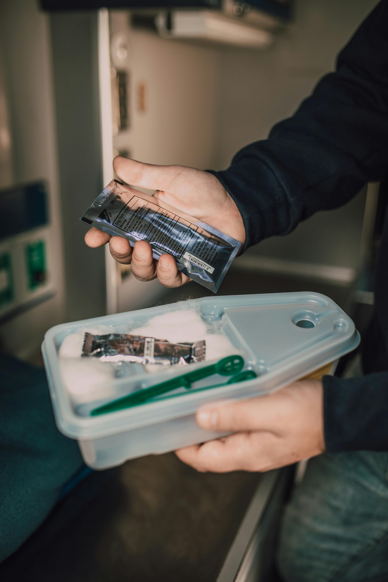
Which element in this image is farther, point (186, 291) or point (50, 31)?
point (50, 31)

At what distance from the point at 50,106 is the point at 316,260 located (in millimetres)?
1147

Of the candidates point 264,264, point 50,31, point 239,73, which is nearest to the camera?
point 264,264

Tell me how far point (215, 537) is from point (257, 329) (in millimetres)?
336

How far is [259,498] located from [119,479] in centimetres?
23

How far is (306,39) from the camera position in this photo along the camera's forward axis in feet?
5.38

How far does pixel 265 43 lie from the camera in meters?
1.56

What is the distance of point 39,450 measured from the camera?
0.52m

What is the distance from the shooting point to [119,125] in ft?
3.84

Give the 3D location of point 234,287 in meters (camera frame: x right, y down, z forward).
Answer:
(0.05, 0.00, 0.50)

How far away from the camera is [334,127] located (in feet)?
2.09

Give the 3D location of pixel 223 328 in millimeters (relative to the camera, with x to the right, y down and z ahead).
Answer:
(31, 39, 433)

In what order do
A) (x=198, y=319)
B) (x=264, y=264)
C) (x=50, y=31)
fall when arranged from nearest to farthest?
(x=198, y=319) < (x=264, y=264) < (x=50, y=31)

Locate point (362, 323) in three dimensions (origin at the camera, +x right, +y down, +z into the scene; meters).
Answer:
(0.41, 0.08, 1.00)

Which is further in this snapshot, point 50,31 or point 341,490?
point 50,31

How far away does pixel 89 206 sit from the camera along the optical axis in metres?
0.46

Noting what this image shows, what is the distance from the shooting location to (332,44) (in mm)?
1631

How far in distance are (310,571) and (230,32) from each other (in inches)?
55.3

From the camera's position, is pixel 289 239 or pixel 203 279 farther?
pixel 289 239

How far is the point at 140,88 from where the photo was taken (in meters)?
1.19

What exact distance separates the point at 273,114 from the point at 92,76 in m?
0.70

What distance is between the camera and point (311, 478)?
0.92 m

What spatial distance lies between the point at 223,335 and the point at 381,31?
572 millimetres
